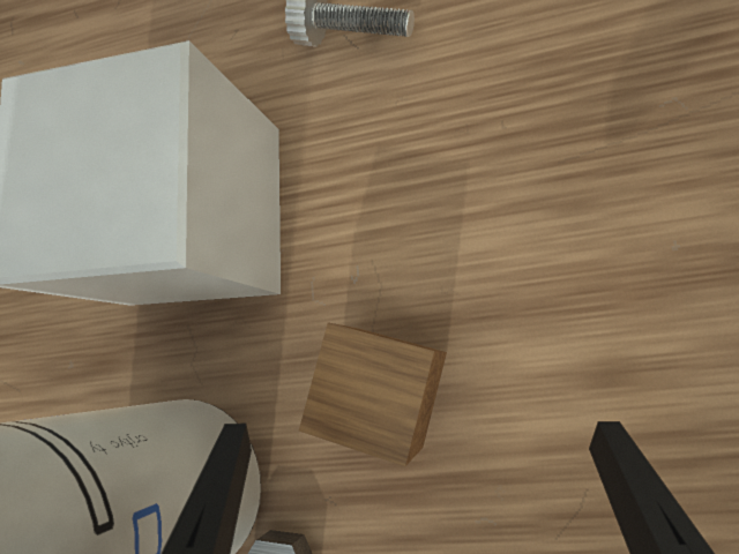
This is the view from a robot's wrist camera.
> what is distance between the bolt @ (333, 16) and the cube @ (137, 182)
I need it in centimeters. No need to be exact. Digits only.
9
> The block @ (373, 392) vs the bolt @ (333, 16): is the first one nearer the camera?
Yes.
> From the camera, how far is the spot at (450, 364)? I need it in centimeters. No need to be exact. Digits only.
16
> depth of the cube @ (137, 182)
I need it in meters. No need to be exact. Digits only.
0.13
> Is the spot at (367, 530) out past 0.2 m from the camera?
No.
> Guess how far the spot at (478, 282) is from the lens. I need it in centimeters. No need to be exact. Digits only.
16
